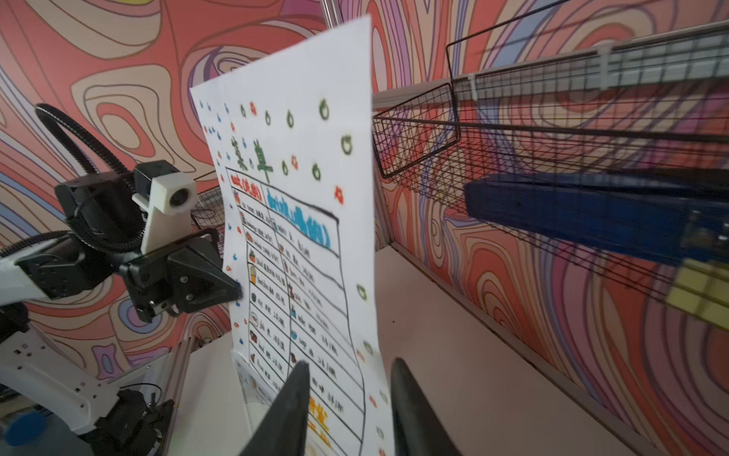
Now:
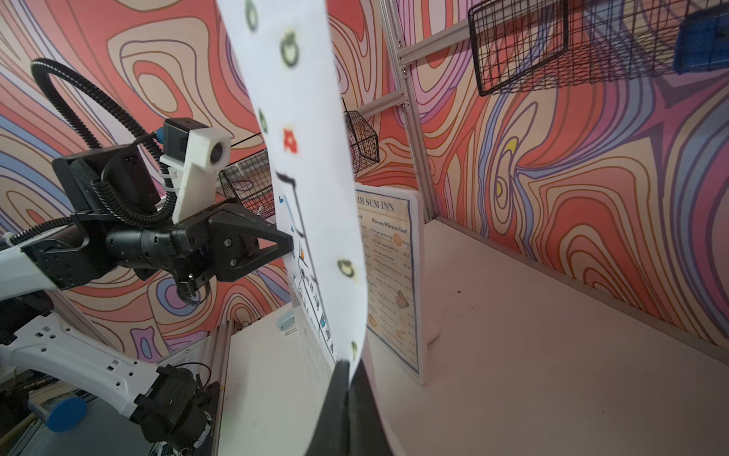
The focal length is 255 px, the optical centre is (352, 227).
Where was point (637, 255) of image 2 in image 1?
[524, 303]
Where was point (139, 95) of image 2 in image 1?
[102, 134]
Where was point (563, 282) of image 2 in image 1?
[477, 318]
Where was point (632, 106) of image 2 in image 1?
hidden
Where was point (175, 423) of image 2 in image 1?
[124, 441]
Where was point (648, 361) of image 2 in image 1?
[518, 395]
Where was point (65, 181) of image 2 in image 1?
moved
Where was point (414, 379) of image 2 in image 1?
hidden
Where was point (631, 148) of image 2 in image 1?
hidden
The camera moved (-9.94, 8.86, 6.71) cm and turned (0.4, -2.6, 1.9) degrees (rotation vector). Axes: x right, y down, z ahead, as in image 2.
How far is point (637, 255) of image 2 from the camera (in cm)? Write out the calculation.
In image 1: (524, 303)
Lens distortion: small
Corrected for the turn = (524, 303) rotated by (-0.4, 2.6, -1.9) degrees = (544, 301)
Disparity in x = 544 - 637 = -93 px
Pixels from centre = 544 - 352 = 192 px
Depth = (focal length · move right - pixels from centre · move ahead) / disparity = (255 · (-9.94) - 192 · 6.71) / (-93) = (-2534.7 - 1288.32) / (-93) = -3823.02 / (-93) = 41.1 cm
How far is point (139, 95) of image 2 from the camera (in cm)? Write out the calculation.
In image 1: (102, 134)
Lens distortion: small, but non-square pixels can throw off triangulation
Depth by eye ≈ 56.1 cm
